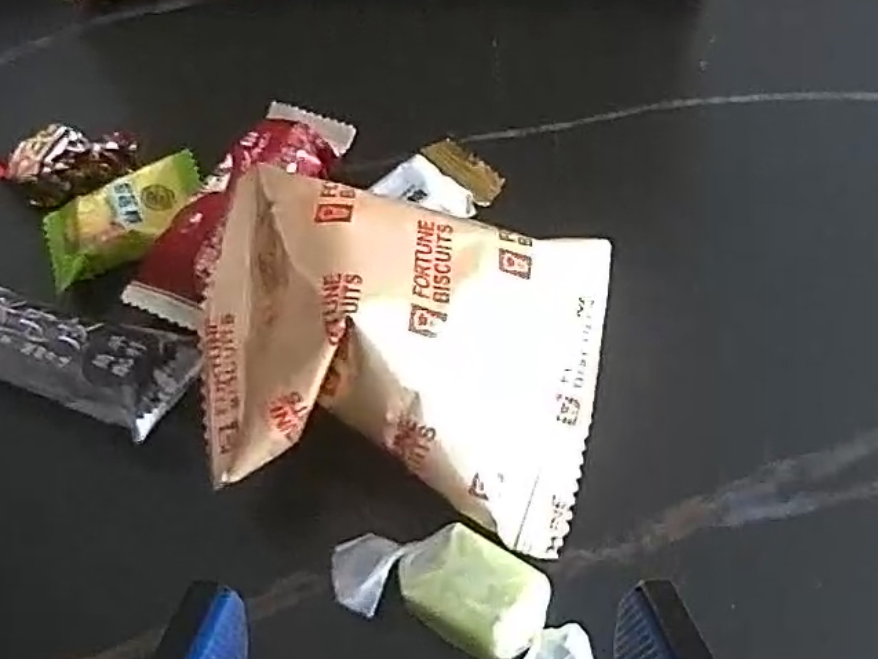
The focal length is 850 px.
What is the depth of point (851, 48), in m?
0.213
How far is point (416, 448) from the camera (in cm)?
14.9
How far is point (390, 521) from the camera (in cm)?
16.7
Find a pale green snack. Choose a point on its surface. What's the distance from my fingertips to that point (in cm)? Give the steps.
Where the fingertips would meet: pixel (438, 602), depth: about 12.9 cm
Pale green snack: pixel (474, 592), depth: about 14.7 cm
Ahead = object depth - fingertip depth = 14.7 - 12.9 = 1.8 cm
Right of the fingertips: about 0.7 cm
Down from the fingertips: about 0.3 cm
Straight-line distance = sqrt(ahead^2 + right^2 + down^2) = sqrt(1.8^2 + 0.7^2 + 0.3^2) = 2.0 cm
